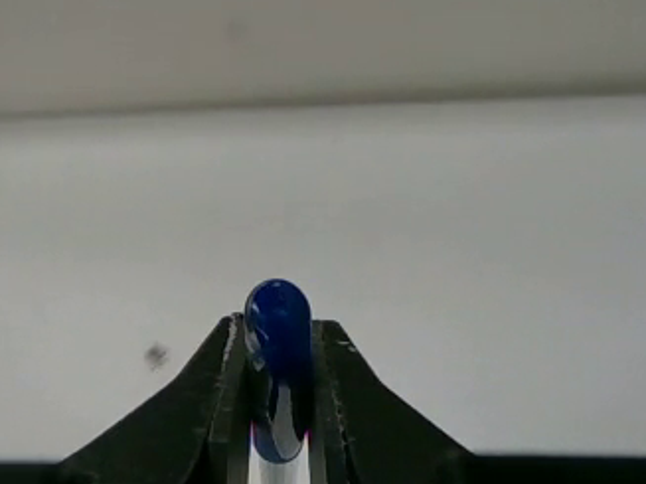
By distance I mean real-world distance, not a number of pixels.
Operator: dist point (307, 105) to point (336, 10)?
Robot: Roughly 10.6 centimetres.
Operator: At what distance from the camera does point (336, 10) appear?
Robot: I'd say 60.4 centimetres.
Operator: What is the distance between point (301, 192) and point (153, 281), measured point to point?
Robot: I get 13.6 centimetres.
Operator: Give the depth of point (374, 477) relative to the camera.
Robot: Point (374, 477) sits about 7.4 centimetres away.
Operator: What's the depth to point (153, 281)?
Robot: 60.3 centimetres.
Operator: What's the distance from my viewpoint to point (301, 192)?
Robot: About 62.2 centimetres.
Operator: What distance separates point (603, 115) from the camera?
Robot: Approximately 58.7 centimetres.
